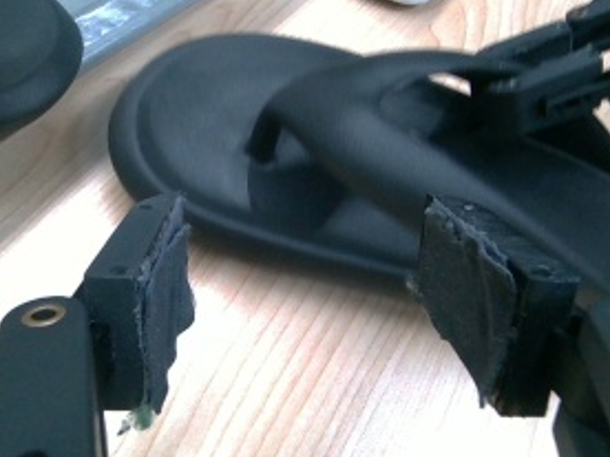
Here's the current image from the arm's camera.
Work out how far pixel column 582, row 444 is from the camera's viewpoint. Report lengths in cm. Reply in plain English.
Pixel column 582, row 444 has a depth from the camera of 6.8 cm.
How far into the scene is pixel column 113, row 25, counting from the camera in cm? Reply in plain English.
The image puts pixel column 113, row 25 at a depth of 22.1 cm.
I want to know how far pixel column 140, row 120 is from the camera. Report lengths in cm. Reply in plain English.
Pixel column 140, row 120 lies at roughly 18.8 cm from the camera.
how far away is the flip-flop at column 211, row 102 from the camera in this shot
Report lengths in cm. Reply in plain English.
The depth of the flip-flop at column 211, row 102 is 20.1 cm.
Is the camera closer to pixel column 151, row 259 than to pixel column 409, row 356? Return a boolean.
True
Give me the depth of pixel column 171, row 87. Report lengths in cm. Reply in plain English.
The range from the camera to pixel column 171, row 87 is 20.0 cm.
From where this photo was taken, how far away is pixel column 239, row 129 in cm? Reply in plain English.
The distance from the camera to pixel column 239, row 129 comes out to 19.8 cm.
